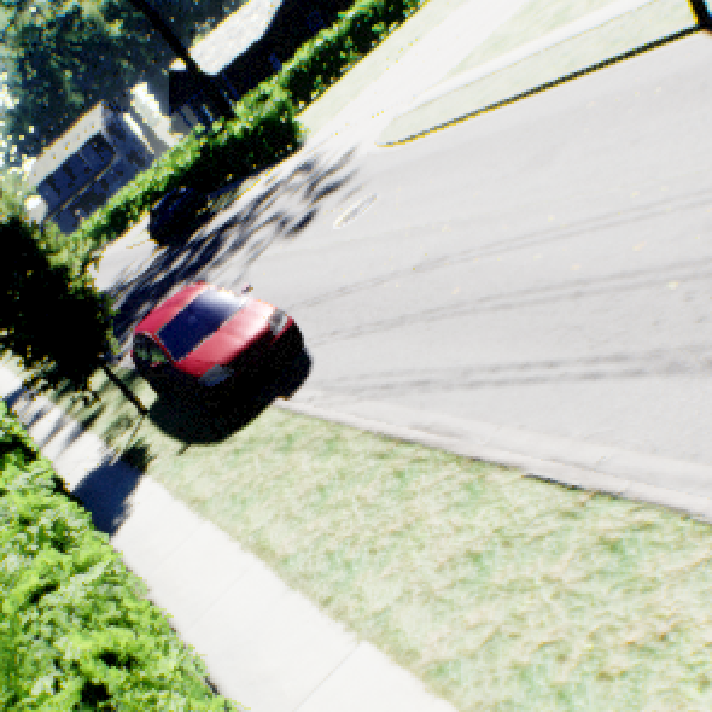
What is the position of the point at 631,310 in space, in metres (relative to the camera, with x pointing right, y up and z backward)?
(2.58, 0.37, -7.97)

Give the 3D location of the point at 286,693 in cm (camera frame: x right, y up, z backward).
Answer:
(-56, -272, -585)

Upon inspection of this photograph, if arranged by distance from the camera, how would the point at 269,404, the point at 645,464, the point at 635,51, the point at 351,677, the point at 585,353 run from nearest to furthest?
the point at 351,677, the point at 645,464, the point at 585,353, the point at 269,404, the point at 635,51

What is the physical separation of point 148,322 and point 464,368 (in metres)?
6.93

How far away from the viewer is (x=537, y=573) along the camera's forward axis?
18.0ft

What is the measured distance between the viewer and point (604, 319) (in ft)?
26.6

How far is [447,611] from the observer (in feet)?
18.5

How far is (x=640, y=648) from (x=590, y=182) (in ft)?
26.1

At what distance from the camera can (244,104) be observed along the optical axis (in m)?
46.3

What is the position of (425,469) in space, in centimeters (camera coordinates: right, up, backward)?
(65, -112, -745)

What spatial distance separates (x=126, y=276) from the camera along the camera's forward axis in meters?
37.6

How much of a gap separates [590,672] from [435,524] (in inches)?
87.6

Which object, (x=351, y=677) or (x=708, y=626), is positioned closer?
(x=708, y=626)

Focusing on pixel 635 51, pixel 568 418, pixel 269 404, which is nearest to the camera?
pixel 568 418

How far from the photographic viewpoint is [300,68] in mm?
47474

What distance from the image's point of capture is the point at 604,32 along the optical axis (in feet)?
55.8

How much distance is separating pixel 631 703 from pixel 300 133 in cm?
3316

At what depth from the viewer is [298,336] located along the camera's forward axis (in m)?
12.1

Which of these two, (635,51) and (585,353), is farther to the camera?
(635,51)

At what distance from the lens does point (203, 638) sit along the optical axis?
7181mm

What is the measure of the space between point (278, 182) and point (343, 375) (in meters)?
20.0

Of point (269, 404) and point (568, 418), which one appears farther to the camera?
point (269, 404)

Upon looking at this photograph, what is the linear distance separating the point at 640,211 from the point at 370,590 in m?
5.69
